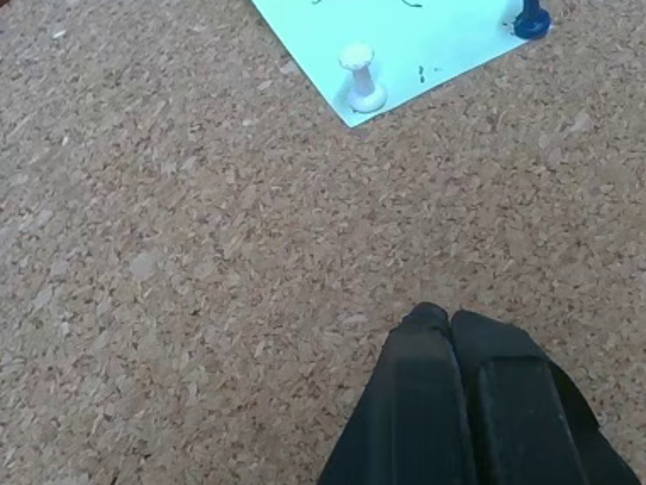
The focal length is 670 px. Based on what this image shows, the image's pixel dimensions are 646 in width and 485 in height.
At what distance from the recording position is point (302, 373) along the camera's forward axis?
105 millimetres

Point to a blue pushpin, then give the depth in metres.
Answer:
[529,0], 0.135 metres

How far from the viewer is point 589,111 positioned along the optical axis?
126 mm

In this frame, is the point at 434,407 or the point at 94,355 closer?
the point at 434,407

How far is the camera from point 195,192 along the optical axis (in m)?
0.130

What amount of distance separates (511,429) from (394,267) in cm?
5.4

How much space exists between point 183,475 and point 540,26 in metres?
0.112

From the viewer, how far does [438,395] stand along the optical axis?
68mm

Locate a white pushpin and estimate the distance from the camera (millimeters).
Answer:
[360, 77], 130 millimeters

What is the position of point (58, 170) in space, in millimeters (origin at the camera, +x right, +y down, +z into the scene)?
(-52, -14, 138)

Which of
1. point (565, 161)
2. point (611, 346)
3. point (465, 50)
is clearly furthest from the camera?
point (465, 50)

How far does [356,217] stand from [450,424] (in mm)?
62

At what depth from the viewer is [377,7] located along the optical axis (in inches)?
5.99

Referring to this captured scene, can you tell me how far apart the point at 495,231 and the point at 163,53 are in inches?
3.40

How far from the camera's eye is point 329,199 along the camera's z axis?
124 millimetres

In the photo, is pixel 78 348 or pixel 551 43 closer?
pixel 78 348

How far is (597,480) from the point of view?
5.9 centimetres

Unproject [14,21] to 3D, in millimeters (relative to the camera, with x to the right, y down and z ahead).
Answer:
(-73, -53, 169)

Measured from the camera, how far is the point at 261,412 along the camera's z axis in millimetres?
103
